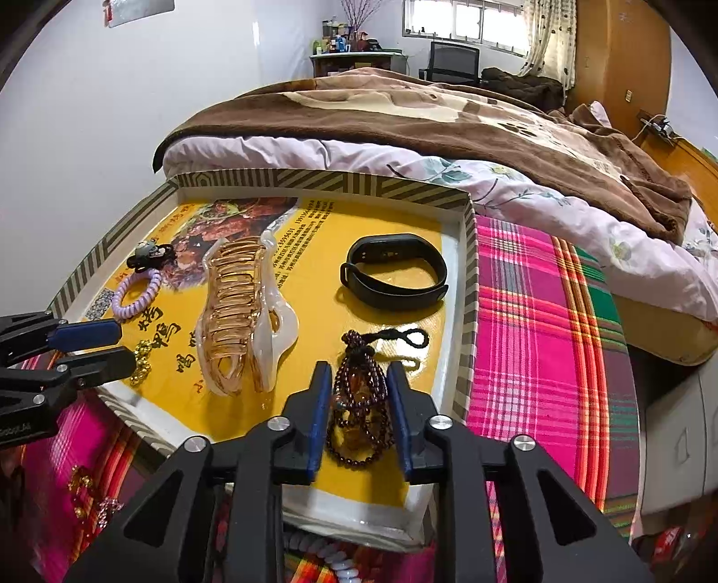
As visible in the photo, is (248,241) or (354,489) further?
(248,241)

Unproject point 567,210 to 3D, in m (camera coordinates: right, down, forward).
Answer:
(0.354, -0.142, 0.360)

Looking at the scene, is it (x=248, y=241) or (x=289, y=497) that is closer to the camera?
(x=289, y=497)

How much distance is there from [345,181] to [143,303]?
0.19 m

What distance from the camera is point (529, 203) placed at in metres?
0.37

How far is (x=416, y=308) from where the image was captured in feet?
0.53

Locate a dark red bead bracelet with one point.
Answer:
[359, 404]

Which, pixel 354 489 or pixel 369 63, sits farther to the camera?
pixel 369 63

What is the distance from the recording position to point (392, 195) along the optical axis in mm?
223

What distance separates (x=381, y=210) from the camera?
9.07 inches

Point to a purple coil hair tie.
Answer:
(136,295)

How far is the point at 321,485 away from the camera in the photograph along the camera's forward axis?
0.10 metres

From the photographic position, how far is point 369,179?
22.0 cm

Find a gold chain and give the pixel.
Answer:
[141, 361]

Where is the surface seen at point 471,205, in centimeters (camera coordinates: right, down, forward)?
(8.1, -6.2, 18.2)

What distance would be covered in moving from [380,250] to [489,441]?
13.4cm

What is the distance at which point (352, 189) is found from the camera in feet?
0.76

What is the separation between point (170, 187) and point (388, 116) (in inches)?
23.09

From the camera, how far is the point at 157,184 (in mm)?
1084

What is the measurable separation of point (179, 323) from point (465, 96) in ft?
5.04

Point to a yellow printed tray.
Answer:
[465,286]

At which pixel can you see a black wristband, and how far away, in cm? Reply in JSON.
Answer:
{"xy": [395, 270], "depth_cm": 18.7}
